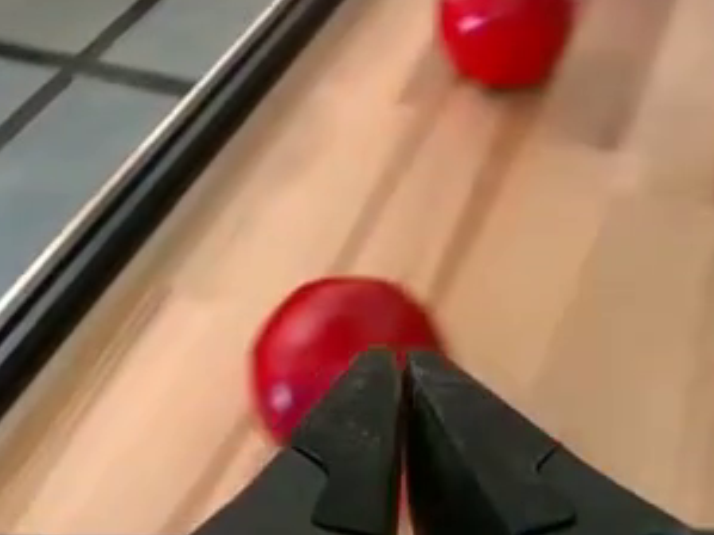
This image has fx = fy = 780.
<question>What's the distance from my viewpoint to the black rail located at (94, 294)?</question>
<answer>13.1 inches.</answer>
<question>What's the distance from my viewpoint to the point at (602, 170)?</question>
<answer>13.6 inches.</answer>
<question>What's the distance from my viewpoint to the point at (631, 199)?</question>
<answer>13.1 inches.</answer>
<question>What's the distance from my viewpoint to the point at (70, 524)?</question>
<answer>10.5 inches.</answer>
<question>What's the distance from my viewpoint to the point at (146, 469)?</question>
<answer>11.0 inches.</answer>
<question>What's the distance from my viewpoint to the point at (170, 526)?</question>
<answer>10.4 inches.</answer>
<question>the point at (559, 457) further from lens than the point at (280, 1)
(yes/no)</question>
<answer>No.</answer>
